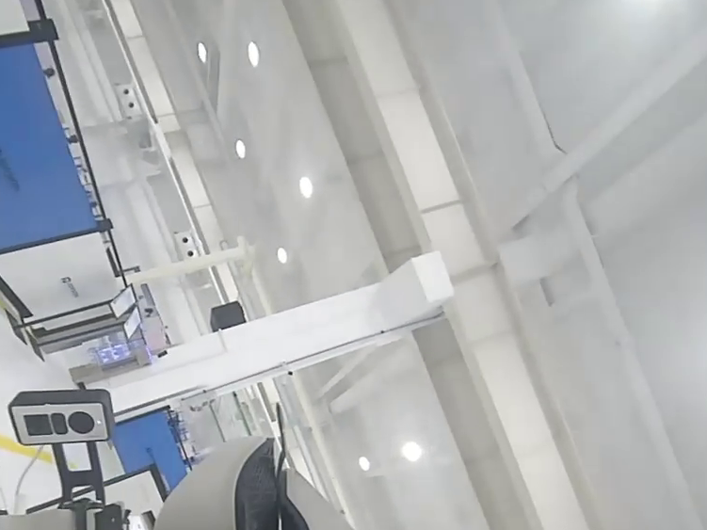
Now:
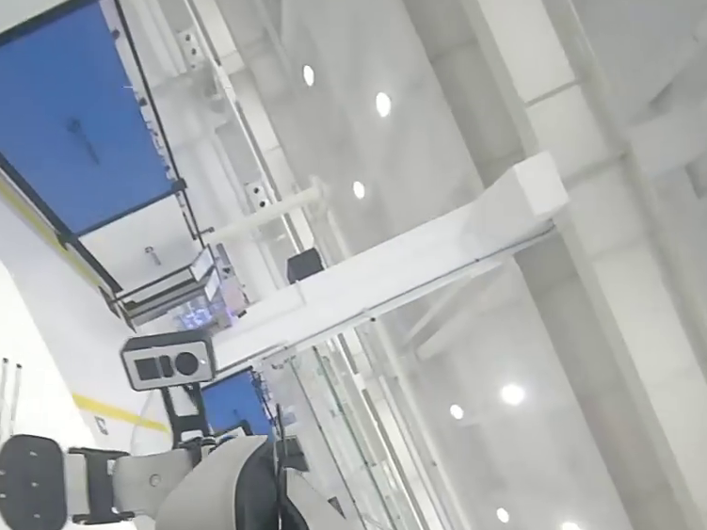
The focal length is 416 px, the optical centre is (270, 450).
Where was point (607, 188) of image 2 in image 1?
[483, 288]
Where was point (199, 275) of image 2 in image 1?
[119, 311]
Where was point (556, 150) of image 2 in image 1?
[445, 251]
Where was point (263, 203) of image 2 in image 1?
[191, 253]
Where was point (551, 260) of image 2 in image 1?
[441, 339]
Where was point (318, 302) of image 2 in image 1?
[239, 352]
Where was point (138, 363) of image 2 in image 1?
[28, 419]
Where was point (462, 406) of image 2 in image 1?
[369, 458]
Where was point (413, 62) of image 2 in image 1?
[332, 158]
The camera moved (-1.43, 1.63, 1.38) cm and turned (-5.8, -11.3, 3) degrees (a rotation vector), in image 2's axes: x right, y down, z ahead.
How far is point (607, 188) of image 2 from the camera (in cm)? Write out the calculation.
In image 1: (483, 288)
Lens distortion: small
Corrected for the turn = (483, 288) rotated by (5.8, 11.3, -3) degrees = (603, 195)
Parallax in y = 195 − 188 = 7 px, too small to triangulate
Estimated depth ≈ 240.6 cm
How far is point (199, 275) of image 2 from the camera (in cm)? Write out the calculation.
In image 1: (119, 311)
Lens distortion: small
Corrected for the turn = (119, 311) rotated by (5.8, 11.3, -3) degrees = (195, 277)
Parallax in x = 195 − 199 = -4 px, too small to triangulate
Estimated depth ≈ 324.5 cm
